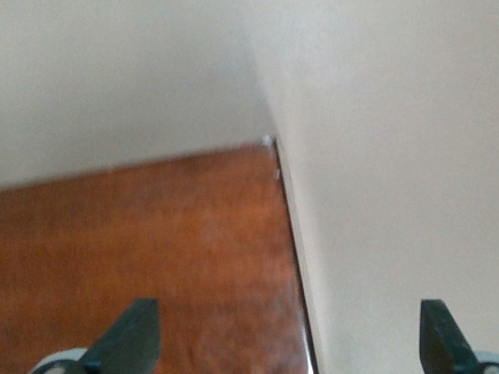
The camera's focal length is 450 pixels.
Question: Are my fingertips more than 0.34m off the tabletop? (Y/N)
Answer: N

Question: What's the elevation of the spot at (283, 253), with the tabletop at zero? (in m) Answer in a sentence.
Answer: It's 0.000m up.

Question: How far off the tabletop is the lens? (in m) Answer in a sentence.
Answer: The camera is at 0.305m.

